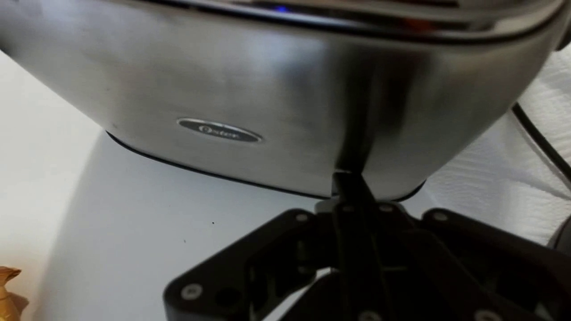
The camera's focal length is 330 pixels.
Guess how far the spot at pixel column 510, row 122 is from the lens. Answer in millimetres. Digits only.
264

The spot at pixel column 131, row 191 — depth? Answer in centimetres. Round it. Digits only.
27

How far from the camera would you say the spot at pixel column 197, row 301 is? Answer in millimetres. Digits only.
83

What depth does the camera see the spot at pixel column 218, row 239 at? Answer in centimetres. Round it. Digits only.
26

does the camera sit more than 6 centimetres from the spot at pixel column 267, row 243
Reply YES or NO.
YES.

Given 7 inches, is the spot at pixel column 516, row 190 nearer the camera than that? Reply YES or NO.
NO.

